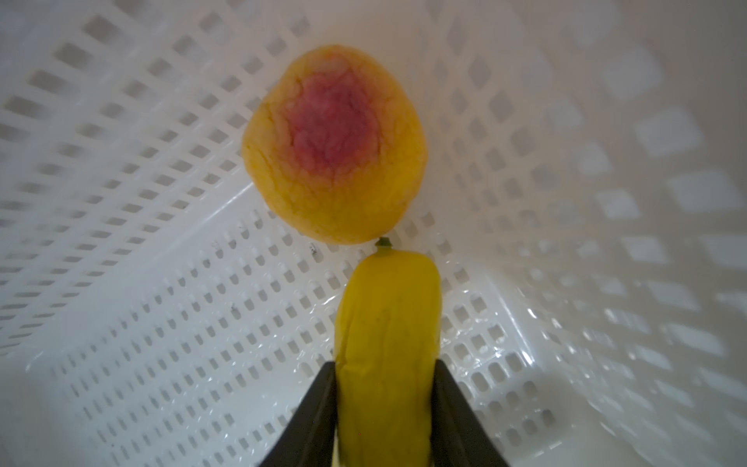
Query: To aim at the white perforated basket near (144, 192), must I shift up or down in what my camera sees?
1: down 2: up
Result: 2
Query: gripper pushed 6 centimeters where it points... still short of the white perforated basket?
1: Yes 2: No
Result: 2
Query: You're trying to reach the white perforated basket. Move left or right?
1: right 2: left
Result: 2
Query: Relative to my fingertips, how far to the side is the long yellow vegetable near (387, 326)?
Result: 0.2 centimeters right
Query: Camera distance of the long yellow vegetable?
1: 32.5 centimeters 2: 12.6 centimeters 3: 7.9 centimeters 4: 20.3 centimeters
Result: 3
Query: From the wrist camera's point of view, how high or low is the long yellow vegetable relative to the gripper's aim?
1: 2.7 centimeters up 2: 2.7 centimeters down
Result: 1
